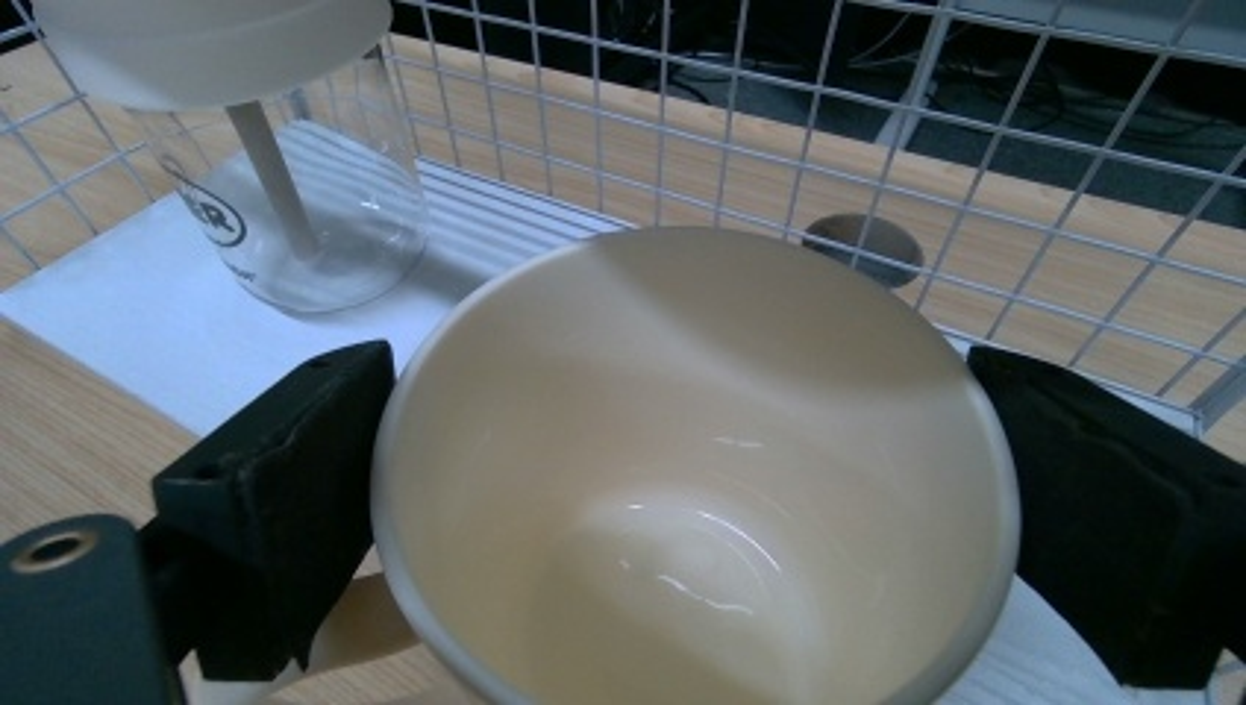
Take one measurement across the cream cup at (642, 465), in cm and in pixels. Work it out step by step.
Real size: about 7.9 cm
Edges: (374, 465), (1012, 465)
Size in pixels = 1012 - 374 = 638 px
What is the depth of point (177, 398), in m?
0.205
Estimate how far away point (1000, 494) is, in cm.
7.7
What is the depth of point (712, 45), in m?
1.723
